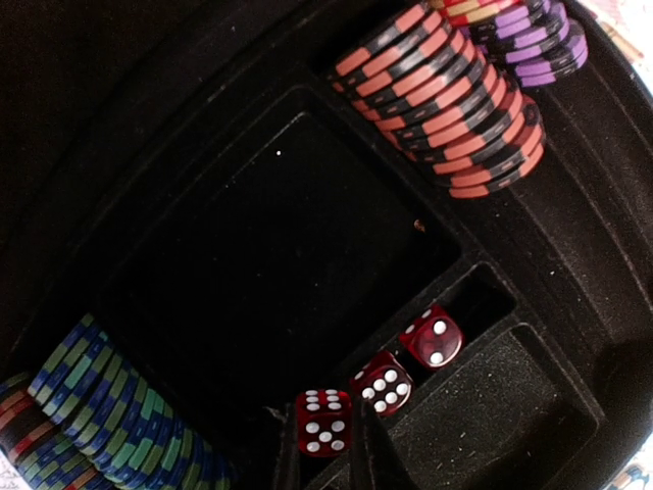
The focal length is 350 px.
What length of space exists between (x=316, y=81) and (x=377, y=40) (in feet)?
0.08

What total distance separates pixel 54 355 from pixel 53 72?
8.0 centimetres

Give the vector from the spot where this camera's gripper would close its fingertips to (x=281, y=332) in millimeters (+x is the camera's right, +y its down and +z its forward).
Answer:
(-14, -21, 18)

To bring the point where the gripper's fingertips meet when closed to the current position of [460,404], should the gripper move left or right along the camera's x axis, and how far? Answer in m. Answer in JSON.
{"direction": "right", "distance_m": 0.050}

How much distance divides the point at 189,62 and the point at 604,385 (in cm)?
19.1

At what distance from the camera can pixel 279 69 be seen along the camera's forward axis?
88mm

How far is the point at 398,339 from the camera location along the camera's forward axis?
107 millimetres

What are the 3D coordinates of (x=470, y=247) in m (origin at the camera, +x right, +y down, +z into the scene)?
(0.042, 0.002, 0.093)

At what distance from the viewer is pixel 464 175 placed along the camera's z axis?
8.0 centimetres

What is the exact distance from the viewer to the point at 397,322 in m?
0.10

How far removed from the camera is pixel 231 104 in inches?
3.39

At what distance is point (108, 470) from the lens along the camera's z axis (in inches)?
3.00

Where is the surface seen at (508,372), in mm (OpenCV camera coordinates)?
(70, 50, 112)

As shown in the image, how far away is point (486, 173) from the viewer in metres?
0.08

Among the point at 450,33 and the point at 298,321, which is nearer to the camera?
the point at 450,33

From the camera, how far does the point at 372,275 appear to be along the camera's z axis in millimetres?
111

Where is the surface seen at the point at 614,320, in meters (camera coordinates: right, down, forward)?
(0.120, 0.033, 0.106)

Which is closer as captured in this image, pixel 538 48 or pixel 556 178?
pixel 538 48

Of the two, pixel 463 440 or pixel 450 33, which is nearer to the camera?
pixel 450 33

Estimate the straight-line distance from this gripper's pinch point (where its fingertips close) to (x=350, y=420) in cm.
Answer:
1.5

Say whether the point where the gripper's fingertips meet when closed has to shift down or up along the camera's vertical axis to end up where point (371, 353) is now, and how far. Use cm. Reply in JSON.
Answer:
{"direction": "up", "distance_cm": 1.7}

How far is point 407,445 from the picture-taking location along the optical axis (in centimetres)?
11.2

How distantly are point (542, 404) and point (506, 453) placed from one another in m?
0.03

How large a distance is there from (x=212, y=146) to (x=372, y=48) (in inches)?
2.02
